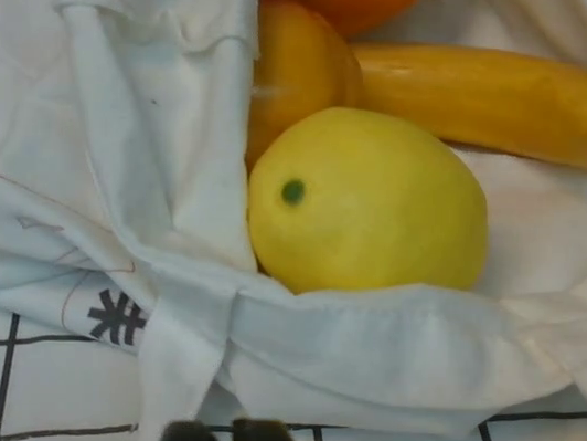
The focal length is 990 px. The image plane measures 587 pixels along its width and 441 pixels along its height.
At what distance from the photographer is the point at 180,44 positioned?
0.30 metres

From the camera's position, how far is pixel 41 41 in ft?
1.08

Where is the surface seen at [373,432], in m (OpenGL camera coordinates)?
(0.023, -0.062, -0.293)

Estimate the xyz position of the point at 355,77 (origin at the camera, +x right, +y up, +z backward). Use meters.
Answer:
(0.020, 0.047, -0.336)

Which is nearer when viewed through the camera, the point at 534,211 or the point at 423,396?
the point at 423,396

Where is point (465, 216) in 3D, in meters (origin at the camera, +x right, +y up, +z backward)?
(0.049, 0.001, -0.292)

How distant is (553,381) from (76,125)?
0.15m

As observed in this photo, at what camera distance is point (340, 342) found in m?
0.27

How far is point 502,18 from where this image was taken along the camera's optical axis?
0.38 meters

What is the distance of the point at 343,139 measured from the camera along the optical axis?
0.28 m

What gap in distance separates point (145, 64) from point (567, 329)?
14.5 centimetres

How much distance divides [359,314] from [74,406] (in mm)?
96

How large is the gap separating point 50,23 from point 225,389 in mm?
141

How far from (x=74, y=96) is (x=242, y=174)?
0.170 ft

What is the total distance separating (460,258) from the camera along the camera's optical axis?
291 millimetres

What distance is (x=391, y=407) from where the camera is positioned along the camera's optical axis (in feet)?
0.91

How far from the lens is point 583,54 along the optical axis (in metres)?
0.35

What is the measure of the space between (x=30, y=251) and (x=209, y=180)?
62 mm

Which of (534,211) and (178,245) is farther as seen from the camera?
(534,211)

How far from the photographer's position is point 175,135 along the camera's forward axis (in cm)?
29.0

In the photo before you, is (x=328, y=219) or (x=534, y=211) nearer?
(x=328, y=219)
